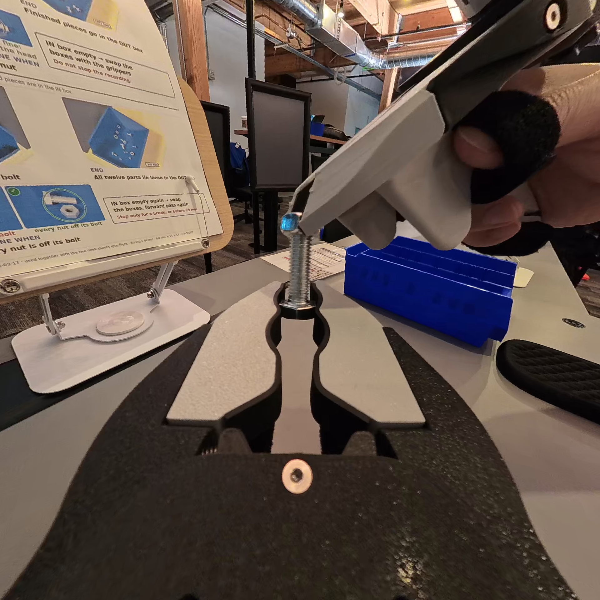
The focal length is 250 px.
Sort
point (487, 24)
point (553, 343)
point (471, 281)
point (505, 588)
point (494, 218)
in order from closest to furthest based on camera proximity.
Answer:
point (505, 588) → point (487, 24) → point (494, 218) → point (553, 343) → point (471, 281)

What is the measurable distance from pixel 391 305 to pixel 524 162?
1.384ft

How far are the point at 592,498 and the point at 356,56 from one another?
640.8 cm

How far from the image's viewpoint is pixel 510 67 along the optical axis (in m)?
0.079

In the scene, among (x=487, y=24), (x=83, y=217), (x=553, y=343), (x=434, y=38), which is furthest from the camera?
(x=434, y=38)

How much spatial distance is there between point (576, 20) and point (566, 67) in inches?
1.51

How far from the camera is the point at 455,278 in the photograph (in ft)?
1.895

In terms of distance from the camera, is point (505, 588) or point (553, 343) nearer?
point (505, 588)

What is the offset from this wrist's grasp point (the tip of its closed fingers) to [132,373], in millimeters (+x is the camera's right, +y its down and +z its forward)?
(-210, 100, 173)

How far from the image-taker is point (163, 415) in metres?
0.064

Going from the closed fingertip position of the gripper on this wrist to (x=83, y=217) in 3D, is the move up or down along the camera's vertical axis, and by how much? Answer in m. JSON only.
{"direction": "up", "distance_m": 0.077}

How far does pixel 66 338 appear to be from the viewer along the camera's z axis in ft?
1.157

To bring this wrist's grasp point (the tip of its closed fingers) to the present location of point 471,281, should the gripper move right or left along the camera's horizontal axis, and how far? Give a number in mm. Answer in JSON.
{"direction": "right", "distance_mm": 382}

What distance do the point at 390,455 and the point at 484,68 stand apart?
0.372ft

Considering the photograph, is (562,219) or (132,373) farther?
(132,373)

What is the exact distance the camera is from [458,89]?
7.7 cm

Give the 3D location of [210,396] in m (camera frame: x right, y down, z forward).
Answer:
(-0.025, 0.026, 0.069)

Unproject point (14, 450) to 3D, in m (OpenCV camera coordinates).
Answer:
(-0.260, 0.137, 0.229)

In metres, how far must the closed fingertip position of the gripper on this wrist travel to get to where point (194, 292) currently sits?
0.420

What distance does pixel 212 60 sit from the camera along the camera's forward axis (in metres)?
4.085

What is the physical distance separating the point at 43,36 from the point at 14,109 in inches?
3.19

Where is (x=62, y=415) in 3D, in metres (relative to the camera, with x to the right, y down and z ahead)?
(-0.248, 0.120, 0.262)

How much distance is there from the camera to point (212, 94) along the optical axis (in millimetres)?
4238

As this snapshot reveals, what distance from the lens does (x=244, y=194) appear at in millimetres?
3298

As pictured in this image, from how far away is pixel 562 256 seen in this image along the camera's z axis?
1.681 m

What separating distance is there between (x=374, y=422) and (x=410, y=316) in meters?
0.454

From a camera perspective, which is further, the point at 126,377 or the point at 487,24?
the point at 126,377
